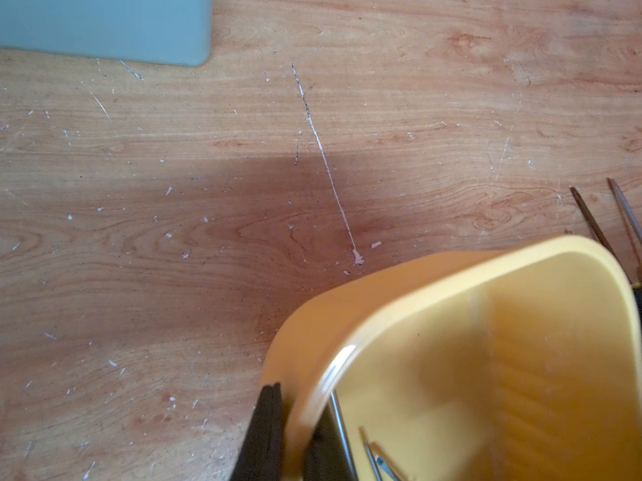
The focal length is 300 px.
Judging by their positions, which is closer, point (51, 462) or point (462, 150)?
point (51, 462)

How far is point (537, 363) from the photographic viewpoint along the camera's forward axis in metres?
0.176

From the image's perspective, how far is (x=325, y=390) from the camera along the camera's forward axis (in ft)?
0.236

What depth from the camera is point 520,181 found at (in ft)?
1.094

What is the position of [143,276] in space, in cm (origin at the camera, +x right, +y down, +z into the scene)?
(-12.9, 2.4, 20.1)

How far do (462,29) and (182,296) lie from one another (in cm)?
39.5

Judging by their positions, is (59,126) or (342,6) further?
(342,6)

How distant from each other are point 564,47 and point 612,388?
0.424 meters

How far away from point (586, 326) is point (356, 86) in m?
0.237

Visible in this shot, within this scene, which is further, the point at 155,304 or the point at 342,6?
the point at 342,6

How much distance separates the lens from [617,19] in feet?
1.514

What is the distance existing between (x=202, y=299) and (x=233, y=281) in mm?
25

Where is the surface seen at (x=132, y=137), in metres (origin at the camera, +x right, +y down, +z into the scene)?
(-0.148, -0.076, 0.214)

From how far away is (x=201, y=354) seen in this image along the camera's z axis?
0.669ft

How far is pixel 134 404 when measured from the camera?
0.186 metres

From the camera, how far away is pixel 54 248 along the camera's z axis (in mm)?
186

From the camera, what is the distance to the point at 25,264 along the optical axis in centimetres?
17.9

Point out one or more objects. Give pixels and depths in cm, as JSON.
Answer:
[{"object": "long pale scratch", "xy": [324, 161], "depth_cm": 25.9}]
